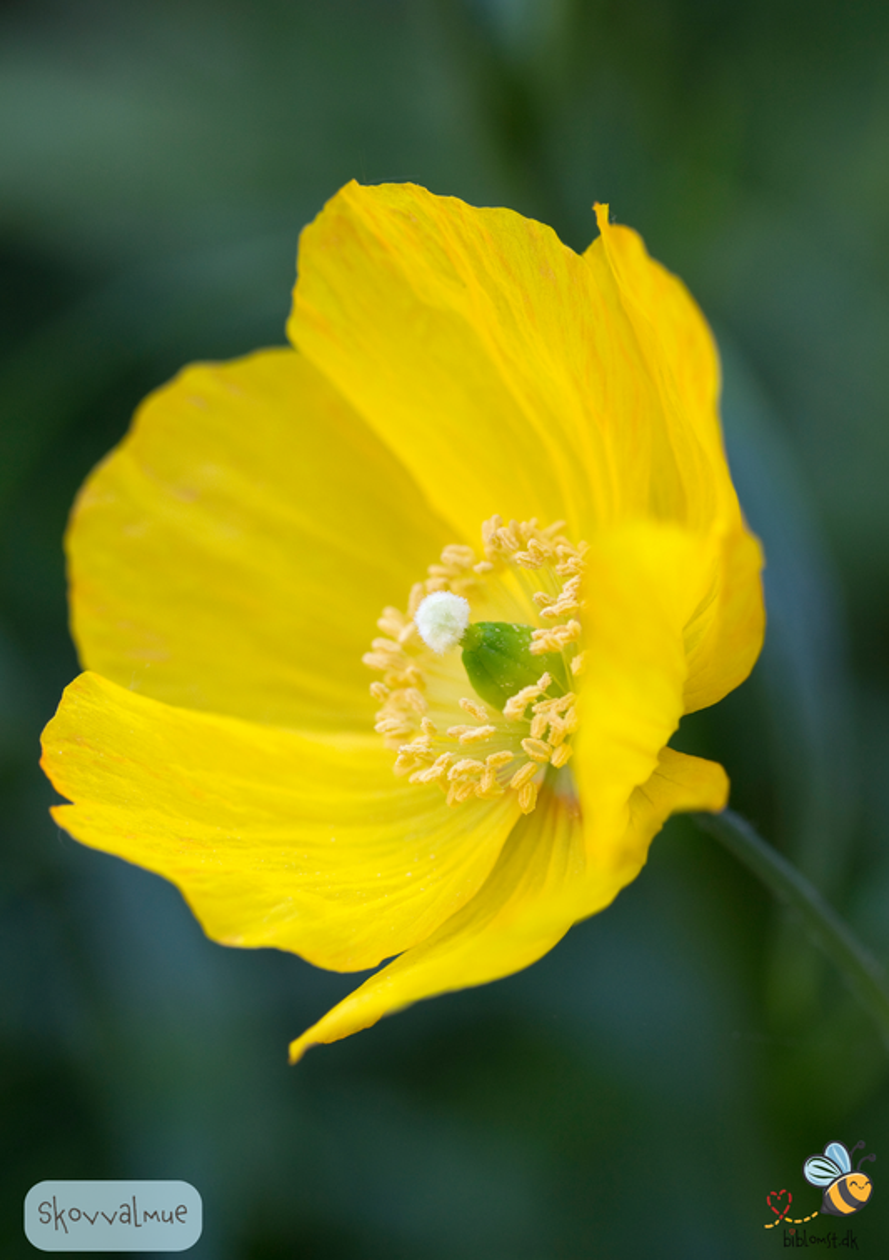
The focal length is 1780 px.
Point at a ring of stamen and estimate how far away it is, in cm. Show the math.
Pixel: (441, 677)
Edges: (447, 800), (531, 520)
Size in the image = sqrt((531 - 447)^2 + (800 - 520)^2) = 292 px
Real size: about 2.0 cm
Depth = focal length * real size / size in the image = 1780 * 2.0 / 292 = 12.2 cm
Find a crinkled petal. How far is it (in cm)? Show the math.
Pixel: (691, 457)
Edges: (606, 207), (741, 682)
Size in the image = sqrt((741 - 606)^2 + (682 - 207)^2) = 494 px
Real size: about 2.8 cm
Depth = focal length * real size / size in the image = 1780 * 2.8 / 494 = 10.1 cm
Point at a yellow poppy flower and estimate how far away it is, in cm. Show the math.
Pixel: (471, 577)
Edges: (297, 1057), (597, 210)
Size in the image = sqrt((597 - 297)^2 + (1057 - 210)^2) = 899 px
Real size: about 6.0 cm
Depth = focal length * real size / size in the image = 1780 * 6.0 / 899 = 11.9 cm
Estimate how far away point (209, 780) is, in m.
0.114
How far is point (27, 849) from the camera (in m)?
0.148
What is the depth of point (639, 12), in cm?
15.2
